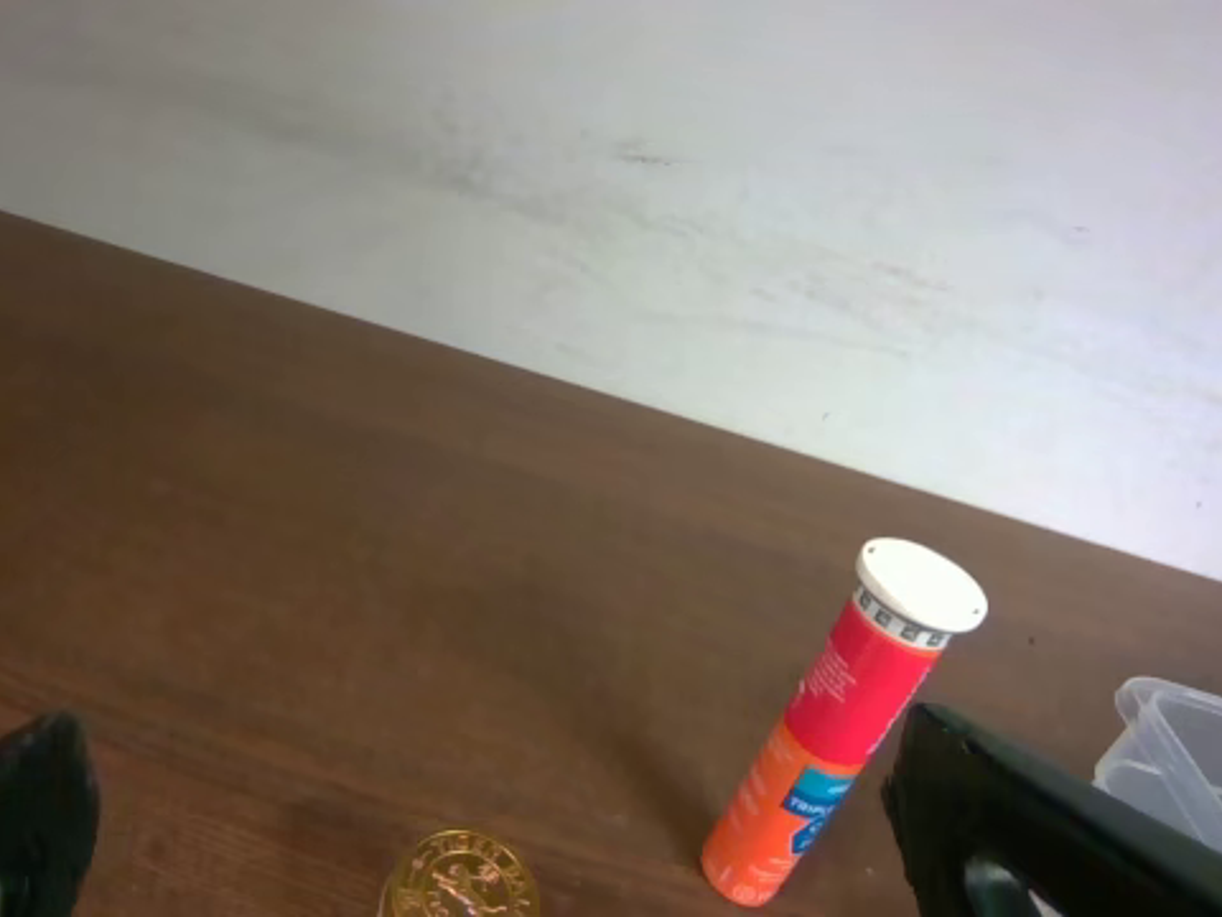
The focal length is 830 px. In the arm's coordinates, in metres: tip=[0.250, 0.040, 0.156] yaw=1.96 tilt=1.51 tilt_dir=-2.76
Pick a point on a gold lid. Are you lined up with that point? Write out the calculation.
Gold lid: at (462, 877)
Where the gripper would land if it went straight down: below the picture
Error right in the picture: about 0.028 m
Error up in the picture: about 0.095 m
Picture right, in the arm's axes = (cos(yaw), sin(yaw)) = (cos(1.96), sin(1.96)) = (-0.379, 0.925)
Picture up, in the arm's axes = (-sin(yaw), cos(yaw)) = (-0.925, -0.379)
Move = error right * picture right + error up * picture up = 0.028 * (-0.379, 0.925) + 0.095 * (-0.925, -0.379) = (-0.098, -0.010) m
Goal = tip + move = (0.250, 0.040) + (-0.098, -0.010) = (0.152, 0.030) m
Length of the move = sqrt((-0.098)^2 + (-0.010)^2) = 0.099 m
Lined up (within 0.02 m)? 0.099 >= 0.02, so no
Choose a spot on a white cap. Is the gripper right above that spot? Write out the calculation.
White cap: at (920, 584)
Where the gripper would land if it went straight down: below the picture
Error right in the picture: about 0.120 m
Error up in the picture: about 0.104 m
Picture right, in the arm's axes = (cos(yaw), sin(yaw)) = (cos(1.96), sin(1.96)) = (-0.379, 0.925)
Picture up, in the arm's axes = (-sin(yaw), cos(yaw)) = (-0.925, -0.379)
Move = error right * picture right + error up * picture up = 0.120 * (-0.379, 0.925) + 0.104 * (-0.925, -0.379) = (-0.142, 0.072) m
Goal = tip + move = (0.250, 0.040) + (-0.142, 0.072) = (0.108, 0.112) m
Length of the move = sqrt((-0.142)^2 + 0.072^2) = 0.159 m
Lined up (within 0.02 m)? 0.159 >= 0.02, so no
